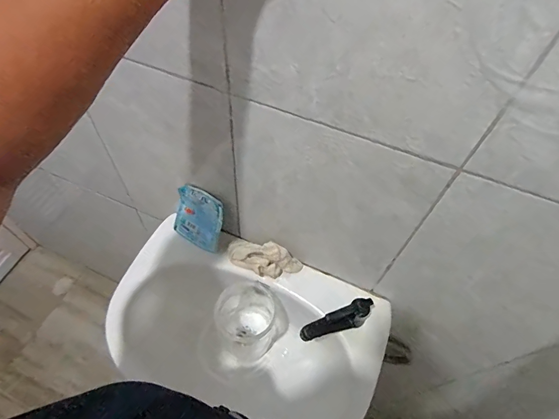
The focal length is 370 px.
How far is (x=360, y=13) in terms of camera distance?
0.279 meters

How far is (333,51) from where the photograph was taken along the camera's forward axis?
0.312 metres

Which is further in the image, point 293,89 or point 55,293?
point 55,293

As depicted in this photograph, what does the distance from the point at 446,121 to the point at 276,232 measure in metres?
0.338

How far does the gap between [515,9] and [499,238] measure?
245 millimetres

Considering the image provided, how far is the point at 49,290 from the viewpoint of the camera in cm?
144.2

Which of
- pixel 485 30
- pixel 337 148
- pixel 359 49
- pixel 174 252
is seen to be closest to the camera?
pixel 485 30

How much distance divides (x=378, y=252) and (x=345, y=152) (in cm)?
18.8

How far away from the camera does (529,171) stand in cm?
32.8

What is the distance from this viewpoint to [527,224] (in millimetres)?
374

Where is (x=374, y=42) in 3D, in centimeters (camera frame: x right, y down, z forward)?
(7.4, -13.0, 29.2)

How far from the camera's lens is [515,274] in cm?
44.4

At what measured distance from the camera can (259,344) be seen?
0.679 meters

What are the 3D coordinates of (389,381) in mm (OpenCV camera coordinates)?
(327, 513, 1117)

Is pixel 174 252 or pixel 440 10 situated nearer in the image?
pixel 440 10

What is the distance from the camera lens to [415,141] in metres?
0.349

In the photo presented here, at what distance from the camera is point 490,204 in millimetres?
375

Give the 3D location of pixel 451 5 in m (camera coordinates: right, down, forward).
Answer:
(0.115, -0.137, 0.251)

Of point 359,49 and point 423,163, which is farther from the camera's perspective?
point 423,163

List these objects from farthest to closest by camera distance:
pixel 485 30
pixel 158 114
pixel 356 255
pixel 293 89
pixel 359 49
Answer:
pixel 356 255 → pixel 158 114 → pixel 293 89 → pixel 359 49 → pixel 485 30

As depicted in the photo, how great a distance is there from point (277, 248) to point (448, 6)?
415mm

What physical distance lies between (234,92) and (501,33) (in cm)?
24.4

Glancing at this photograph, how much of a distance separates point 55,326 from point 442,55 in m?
1.561
